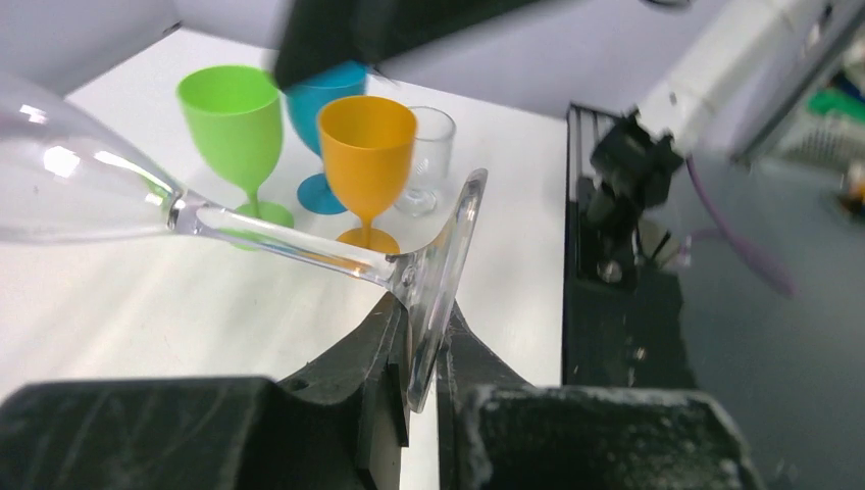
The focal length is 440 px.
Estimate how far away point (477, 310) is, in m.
0.457
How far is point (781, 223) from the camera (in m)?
0.647
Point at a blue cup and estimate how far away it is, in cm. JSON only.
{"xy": [316, 193], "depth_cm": 53.8}
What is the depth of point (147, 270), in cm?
43.5
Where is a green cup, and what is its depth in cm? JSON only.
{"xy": [226, 94], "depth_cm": 41.0}
